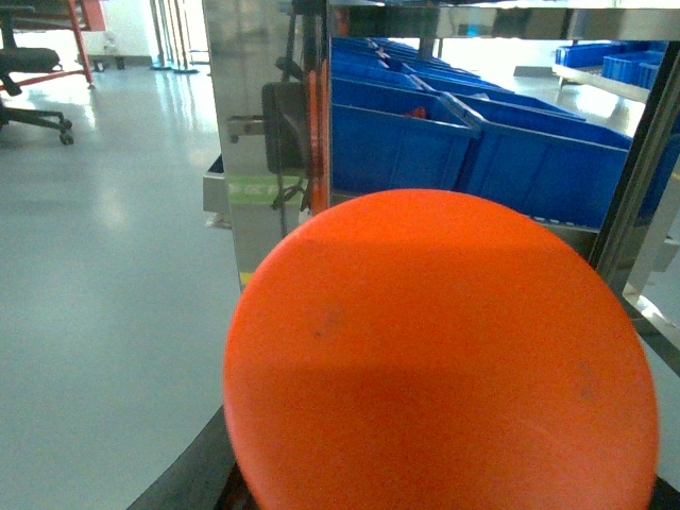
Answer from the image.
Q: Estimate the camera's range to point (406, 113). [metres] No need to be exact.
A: 1.09 metres
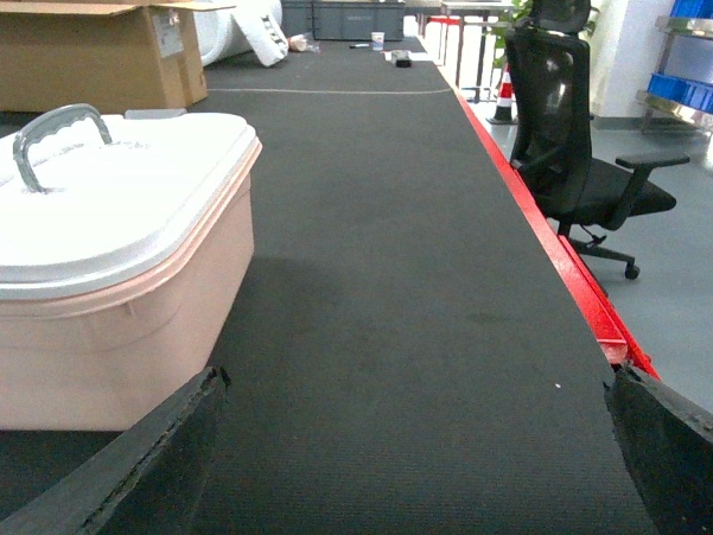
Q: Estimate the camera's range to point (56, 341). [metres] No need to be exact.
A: 0.28 metres
